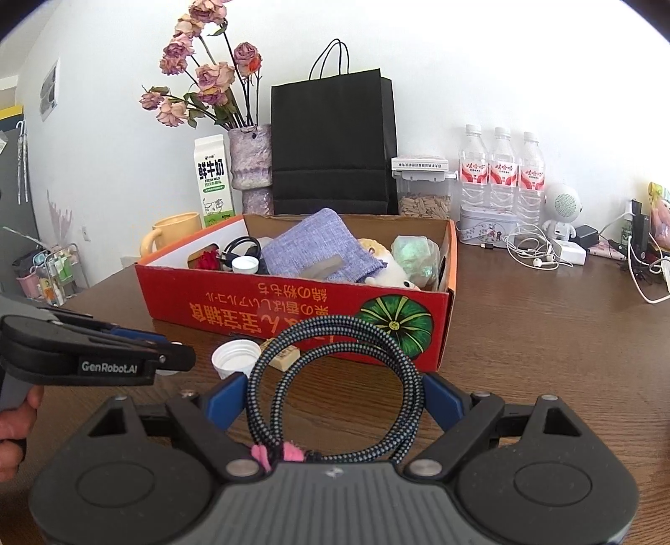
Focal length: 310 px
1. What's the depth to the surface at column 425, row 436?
The surface at column 425, row 436 lies at roughly 180 mm from the camera.
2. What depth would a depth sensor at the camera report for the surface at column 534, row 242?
Relative to the camera, the surface at column 534, row 242 sits at a depth of 494 mm.
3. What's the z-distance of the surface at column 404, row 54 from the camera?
The depth of the surface at column 404, row 54 is 502 mm.
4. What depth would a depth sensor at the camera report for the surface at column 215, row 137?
Looking through the camera, the surface at column 215, row 137 is about 615 mm away.
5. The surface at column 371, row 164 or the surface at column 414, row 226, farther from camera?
Of the surface at column 371, row 164 and the surface at column 414, row 226, the one farther from the camera is the surface at column 371, row 164.
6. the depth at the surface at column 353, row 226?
The surface at column 353, row 226 has a depth from the camera of 431 mm.
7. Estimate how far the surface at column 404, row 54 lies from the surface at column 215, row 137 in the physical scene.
The segment joining the surface at column 215, row 137 and the surface at column 404, row 54 has a length of 469 mm.
